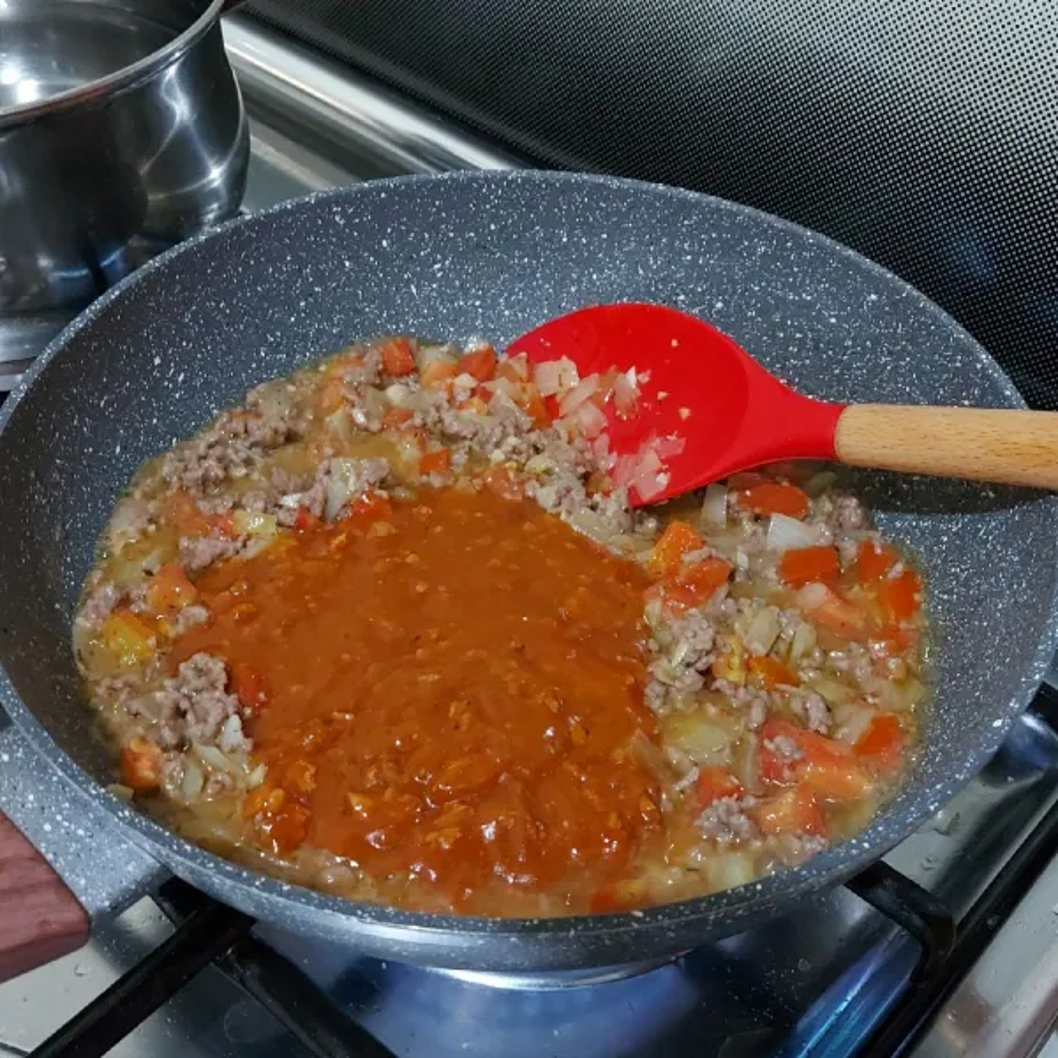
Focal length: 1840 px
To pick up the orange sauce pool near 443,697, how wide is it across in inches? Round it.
about 5 inches
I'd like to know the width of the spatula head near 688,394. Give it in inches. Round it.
about 2 inches
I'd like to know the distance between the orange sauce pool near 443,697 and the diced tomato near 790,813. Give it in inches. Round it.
about 4 inches
